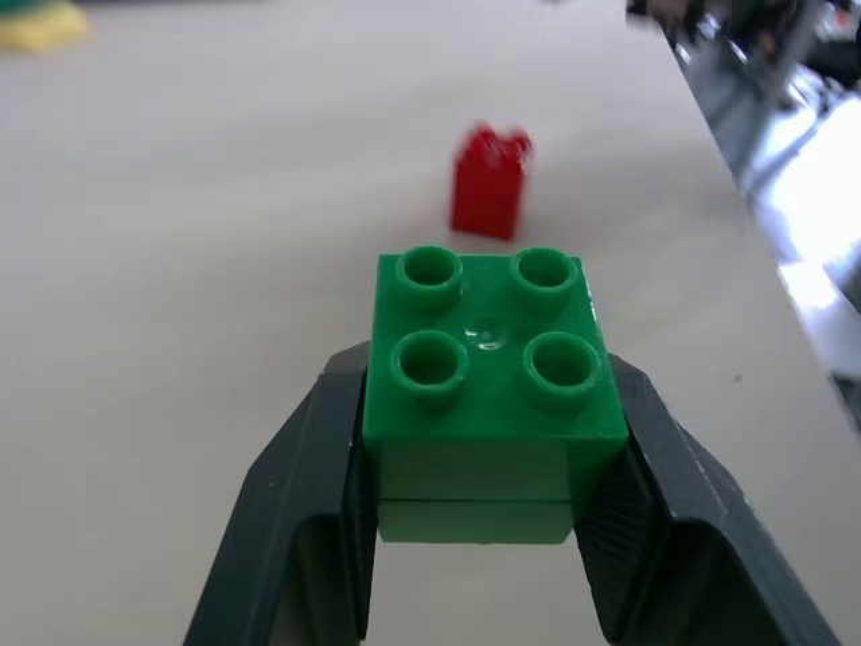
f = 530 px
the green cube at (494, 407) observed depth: 6.8 cm
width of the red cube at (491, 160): 3.1 cm
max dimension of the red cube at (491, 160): 4.5 cm
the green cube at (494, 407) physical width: 3.3 cm
